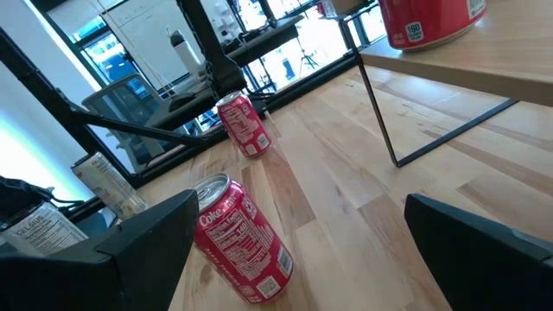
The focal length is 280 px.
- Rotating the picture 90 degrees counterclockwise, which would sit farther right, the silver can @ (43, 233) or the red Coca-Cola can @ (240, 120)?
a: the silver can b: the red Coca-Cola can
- a: the silver can
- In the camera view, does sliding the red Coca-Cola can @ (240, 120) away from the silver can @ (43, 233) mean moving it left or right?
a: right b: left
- a: right
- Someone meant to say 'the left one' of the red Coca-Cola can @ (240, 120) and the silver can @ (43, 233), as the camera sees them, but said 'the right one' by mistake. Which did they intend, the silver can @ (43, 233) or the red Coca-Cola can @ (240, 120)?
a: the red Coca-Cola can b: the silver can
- b: the silver can
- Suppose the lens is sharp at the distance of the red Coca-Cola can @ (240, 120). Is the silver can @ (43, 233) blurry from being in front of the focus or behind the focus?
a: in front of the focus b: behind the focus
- a: in front of the focus
